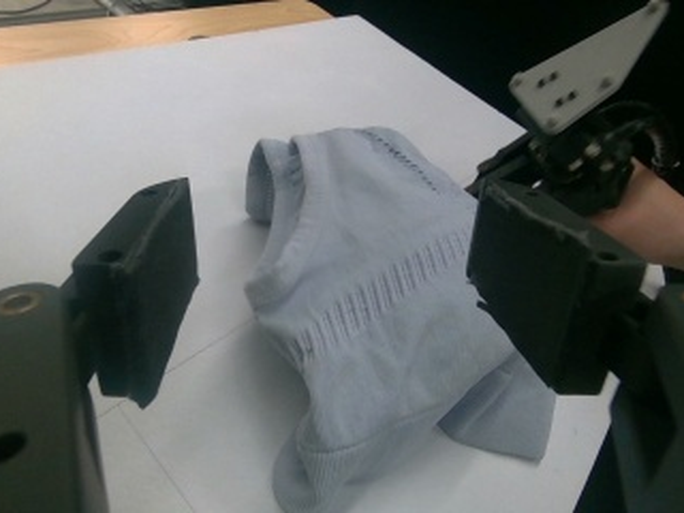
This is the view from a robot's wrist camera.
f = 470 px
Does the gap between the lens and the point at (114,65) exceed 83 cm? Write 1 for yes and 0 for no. 0
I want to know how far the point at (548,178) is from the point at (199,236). Looks like 23.5 cm.
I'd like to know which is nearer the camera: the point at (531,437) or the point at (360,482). Looks like the point at (360,482).
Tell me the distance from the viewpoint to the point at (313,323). The point at (313,323) sits about 22.0 cm away.
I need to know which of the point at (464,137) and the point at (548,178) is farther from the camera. The point at (464,137) is further.
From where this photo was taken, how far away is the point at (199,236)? About 30.8 cm from the camera.
